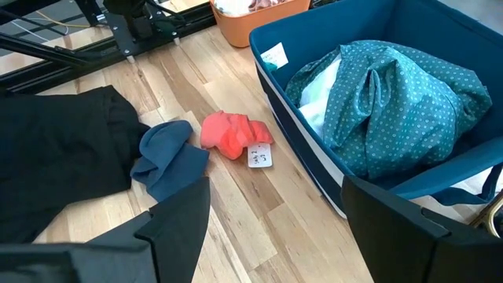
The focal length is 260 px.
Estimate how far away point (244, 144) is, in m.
0.368
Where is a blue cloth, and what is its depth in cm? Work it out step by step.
Pixel: (169, 158)
Edges: (133, 179), (190, 144)
Size in the image = √((190 - 133)² + (179 - 144)²) = 67 px
True size ≈ 9.5 cm
Depth = focal length × true size / size in the image = 260 × 9.5 / 67 = 36.9 cm
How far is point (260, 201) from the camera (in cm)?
35.4
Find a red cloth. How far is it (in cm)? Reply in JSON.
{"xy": [232, 134], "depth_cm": 37.1}
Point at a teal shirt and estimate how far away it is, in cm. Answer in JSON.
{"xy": [393, 103], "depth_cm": 29.3}
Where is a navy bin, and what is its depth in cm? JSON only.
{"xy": [314, 149], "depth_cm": 27.1}
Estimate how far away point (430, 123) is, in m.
0.305
